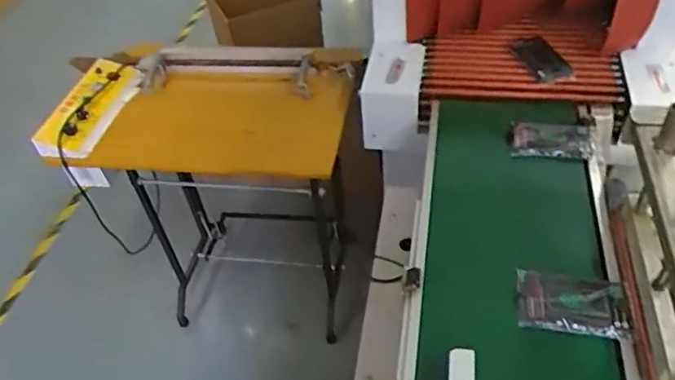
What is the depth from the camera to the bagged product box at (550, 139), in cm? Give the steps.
Opposite edges: (506, 139), (593, 143)
Actual span across the line of sight ≈ 16.1 cm
Apparent span = √((593 - 506)² + (143 - 139)²) = 87 px
Focal length ≈ 560 px
Distance from the camera = focal length · actual span / apparent span = 560 · 16.1 / 87 = 103.6 cm
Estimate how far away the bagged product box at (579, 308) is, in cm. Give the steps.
Opposite edges: (515, 297), (626, 312)
Actual span across the line of sight ≈ 16.1 cm
Apparent span = √((626 - 515)² + (312 - 297)²) = 112 px
Distance from the camera = focal length · actual span / apparent span = 560 · 16.1 / 112 = 80.5 cm
